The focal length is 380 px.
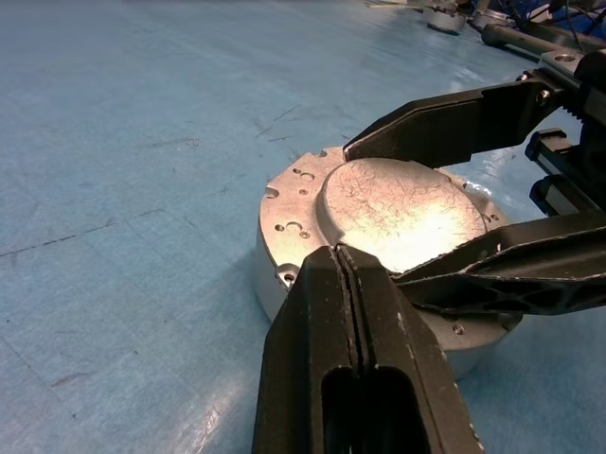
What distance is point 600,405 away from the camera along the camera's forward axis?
13.4 cm

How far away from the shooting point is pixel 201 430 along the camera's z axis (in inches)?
3.94

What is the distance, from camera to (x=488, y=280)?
89 mm

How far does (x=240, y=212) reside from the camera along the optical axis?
174 millimetres

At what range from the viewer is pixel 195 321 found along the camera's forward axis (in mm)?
125

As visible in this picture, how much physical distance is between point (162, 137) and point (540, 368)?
21.2cm

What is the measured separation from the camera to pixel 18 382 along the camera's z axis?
99 mm

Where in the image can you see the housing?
(379, 248)

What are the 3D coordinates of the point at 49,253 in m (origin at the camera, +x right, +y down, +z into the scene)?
(-0.091, 0.008, 0.133)

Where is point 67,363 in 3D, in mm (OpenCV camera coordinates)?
(-67, 38, 105)

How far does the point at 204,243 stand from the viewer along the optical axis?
0.503ft

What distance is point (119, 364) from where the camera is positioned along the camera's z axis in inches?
4.26

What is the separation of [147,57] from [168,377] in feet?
0.942

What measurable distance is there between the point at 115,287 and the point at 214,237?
43mm

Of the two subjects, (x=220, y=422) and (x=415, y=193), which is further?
(x=415, y=193)

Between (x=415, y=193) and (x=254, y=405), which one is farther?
(x=415, y=193)

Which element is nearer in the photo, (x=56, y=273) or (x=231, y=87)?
(x=56, y=273)
